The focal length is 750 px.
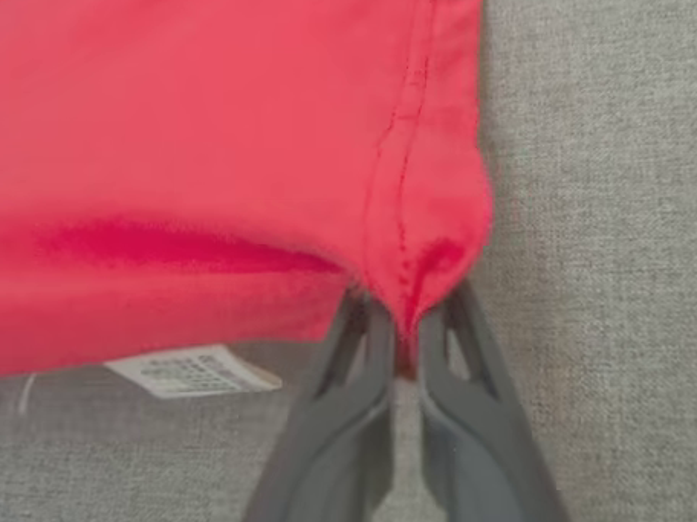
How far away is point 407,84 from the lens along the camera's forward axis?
183mm

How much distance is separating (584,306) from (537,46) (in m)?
0.08

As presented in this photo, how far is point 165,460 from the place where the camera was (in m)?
0.17

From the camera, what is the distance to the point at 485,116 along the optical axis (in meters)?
0.19

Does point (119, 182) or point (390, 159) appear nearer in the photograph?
point (390, 159)

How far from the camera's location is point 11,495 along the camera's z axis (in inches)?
7.36

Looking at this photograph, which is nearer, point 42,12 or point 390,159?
point 390,159

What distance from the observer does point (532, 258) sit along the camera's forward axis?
0.17 meters

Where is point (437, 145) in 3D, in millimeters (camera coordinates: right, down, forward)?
(20, -25, 164)

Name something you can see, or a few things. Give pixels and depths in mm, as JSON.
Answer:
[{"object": "white label", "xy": [190, 373], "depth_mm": 170}, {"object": "garment", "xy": [68, 87], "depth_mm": 226}]

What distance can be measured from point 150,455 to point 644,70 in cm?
15.0

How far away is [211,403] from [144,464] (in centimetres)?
2.0

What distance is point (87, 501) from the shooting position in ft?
0.58

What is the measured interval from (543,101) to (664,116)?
0.099 ft

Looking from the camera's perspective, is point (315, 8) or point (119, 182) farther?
point (315, 8)

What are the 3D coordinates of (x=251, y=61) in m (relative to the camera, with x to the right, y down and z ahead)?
(-0.026, -0.053, 0.205)

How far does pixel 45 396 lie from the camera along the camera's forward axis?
0.642 ft

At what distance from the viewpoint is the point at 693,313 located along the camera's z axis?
14.7cm
